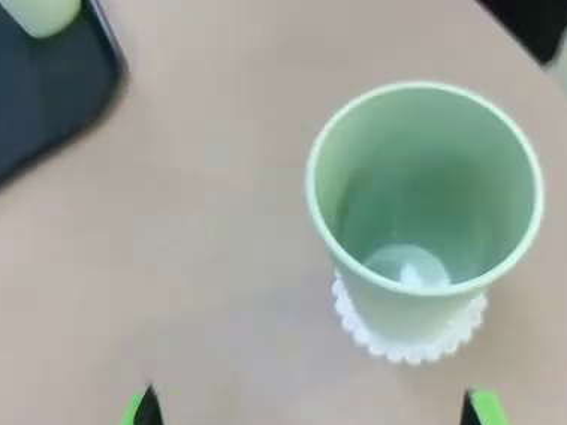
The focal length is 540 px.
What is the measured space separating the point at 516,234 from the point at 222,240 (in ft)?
0.714

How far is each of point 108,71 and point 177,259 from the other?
0.619 feet

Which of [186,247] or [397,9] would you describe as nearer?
[186,247]

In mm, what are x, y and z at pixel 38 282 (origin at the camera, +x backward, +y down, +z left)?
(-380, 50, 186)

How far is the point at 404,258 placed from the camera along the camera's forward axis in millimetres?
333

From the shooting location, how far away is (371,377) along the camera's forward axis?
0.317 metres

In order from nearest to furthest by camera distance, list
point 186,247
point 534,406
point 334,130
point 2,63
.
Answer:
point 334,130 → point 534,406 → point 186,247 → point 2,63

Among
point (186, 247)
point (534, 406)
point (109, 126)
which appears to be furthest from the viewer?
point (109, 126)

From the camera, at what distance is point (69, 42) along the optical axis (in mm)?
472

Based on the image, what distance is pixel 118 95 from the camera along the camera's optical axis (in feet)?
1.437

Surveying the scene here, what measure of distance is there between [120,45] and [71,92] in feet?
0.203

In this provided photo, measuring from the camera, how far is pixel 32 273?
0.384 meters

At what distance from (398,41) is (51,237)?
312 mm

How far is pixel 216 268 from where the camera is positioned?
360mm

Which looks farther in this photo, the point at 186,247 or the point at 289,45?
the point at 289,45

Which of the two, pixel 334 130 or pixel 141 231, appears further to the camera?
pixel 141 231

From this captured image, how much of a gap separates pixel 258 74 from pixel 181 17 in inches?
4.19

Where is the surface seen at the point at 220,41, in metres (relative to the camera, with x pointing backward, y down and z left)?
(-0.443, -0.145, 0.054)

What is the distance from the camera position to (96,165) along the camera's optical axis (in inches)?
16.20

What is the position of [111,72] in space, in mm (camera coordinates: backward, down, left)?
(-440, -121, 147)

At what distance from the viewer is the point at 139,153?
0.409 m

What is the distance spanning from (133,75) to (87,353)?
23.3 centimetres

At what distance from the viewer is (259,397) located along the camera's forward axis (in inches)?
12.71
